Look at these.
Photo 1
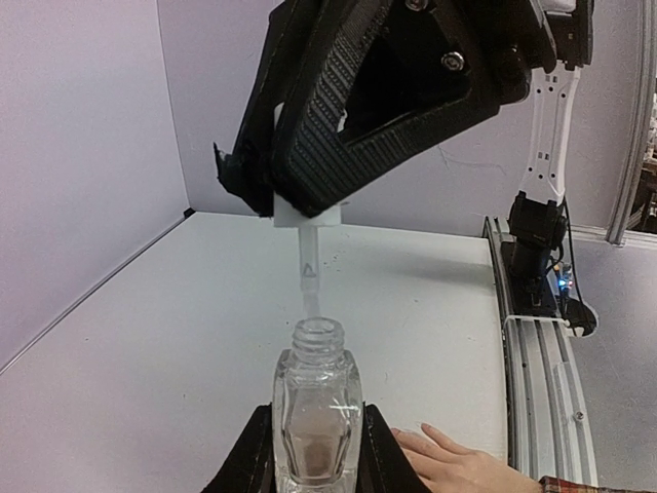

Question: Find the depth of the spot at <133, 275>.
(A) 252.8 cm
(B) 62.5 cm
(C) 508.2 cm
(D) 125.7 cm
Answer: (B)

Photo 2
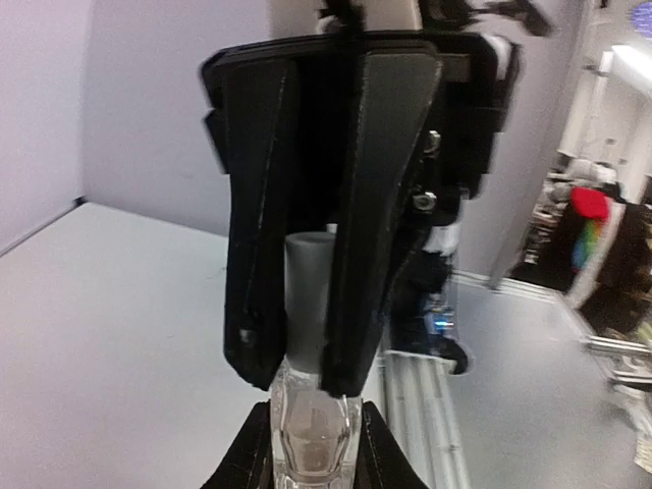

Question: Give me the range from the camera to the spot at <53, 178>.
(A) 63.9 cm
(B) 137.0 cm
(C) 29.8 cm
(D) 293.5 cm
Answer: (A)

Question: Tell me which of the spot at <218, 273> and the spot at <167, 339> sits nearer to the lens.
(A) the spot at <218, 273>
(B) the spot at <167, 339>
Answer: (B)

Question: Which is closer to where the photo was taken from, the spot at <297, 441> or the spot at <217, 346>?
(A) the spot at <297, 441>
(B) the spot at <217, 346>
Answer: (A)

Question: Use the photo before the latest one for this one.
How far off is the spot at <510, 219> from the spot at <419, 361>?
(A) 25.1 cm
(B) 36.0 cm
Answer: (A)

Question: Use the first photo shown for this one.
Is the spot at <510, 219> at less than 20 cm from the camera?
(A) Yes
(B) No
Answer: (B)

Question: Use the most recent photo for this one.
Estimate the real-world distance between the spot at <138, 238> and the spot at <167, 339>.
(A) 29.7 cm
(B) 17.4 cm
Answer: (A)

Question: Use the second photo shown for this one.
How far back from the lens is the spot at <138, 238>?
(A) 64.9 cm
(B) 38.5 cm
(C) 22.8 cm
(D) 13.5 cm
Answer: (A)

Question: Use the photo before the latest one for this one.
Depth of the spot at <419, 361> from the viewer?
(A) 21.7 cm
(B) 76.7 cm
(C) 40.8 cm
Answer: (C)

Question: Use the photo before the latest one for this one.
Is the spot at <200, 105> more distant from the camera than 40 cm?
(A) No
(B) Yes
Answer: (B)

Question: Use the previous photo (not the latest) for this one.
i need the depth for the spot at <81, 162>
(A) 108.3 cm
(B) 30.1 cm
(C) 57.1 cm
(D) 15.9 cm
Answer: (C)

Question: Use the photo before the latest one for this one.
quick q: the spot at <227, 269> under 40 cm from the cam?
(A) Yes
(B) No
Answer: (B)

